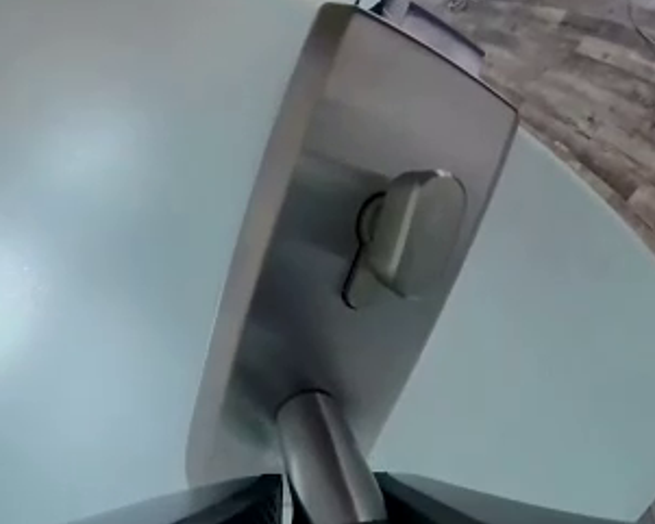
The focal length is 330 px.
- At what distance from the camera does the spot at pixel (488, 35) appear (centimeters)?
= 179.3
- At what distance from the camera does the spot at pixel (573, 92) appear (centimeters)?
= 114.7
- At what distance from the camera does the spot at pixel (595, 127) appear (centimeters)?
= 102.4
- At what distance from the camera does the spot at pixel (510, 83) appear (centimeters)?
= 153.3
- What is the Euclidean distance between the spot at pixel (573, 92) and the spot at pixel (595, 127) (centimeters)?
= 23.7
